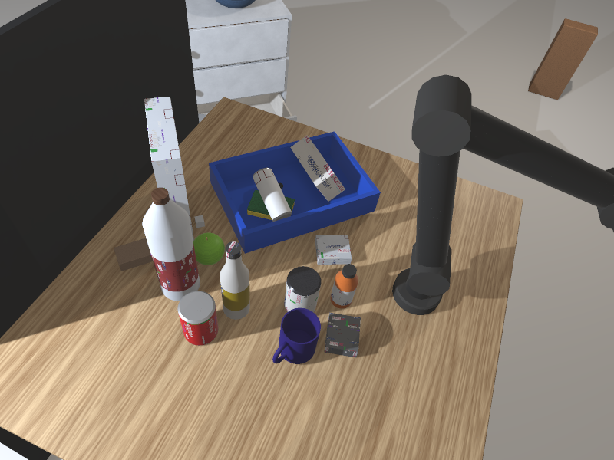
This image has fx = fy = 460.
- the box at [333, 250] camera range (inches): 45.3
- the bottle at [235, 283] observed depth (inches): 36.4
- depth difference (the spot at pixel [300, 132] farther than the spot at pixel [314, 317]) (inches): 19.5
- Euclidean the bottle at [235, 283]–the box at [333, 250] (inches): 12.3
- the spot at pixel [314, 317] to the spot at pixel [300, 132] straight line (inches): 27.4
- the spot at pixel [242, 195] to the spot at pixel [342, 439] straight line (inches): 26.1
- camera-nearest of the spot at pixel [242, 195] and the spot at pixel [576, 277]: spot at pixel [242, 195]
- the spot at pixel [139, 218] z distance from camera (inches): 46.7
